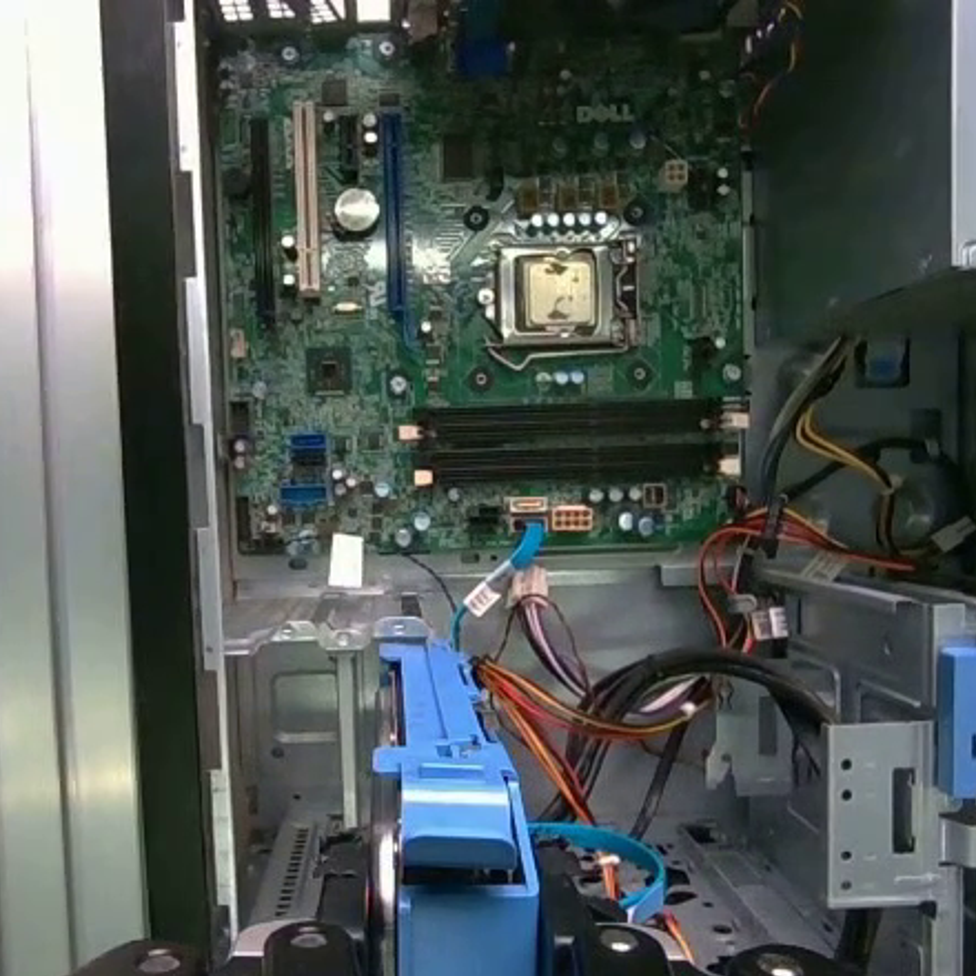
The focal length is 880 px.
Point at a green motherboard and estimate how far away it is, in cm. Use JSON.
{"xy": [484, 271], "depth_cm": 41.4}
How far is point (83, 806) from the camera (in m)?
0.452
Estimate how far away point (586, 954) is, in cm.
10.6
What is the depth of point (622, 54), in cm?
40.5
